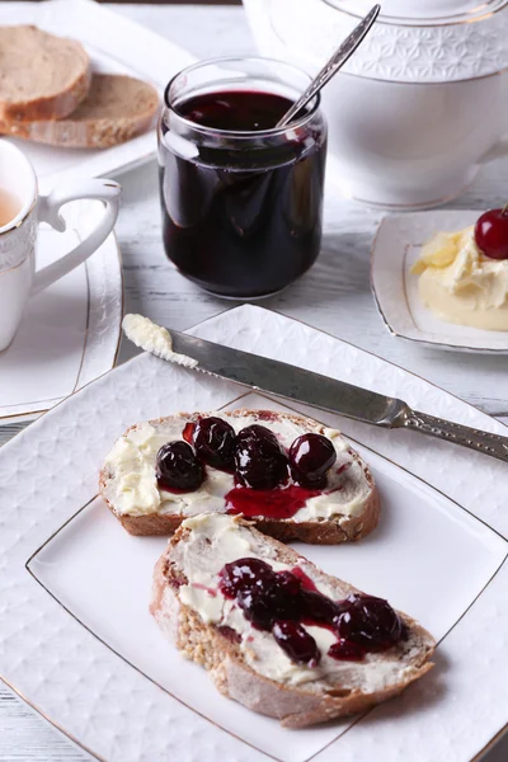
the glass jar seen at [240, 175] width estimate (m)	0.078
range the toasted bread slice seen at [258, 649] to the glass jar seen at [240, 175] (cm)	24.3
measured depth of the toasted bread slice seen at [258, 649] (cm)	54.7
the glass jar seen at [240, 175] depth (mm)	696
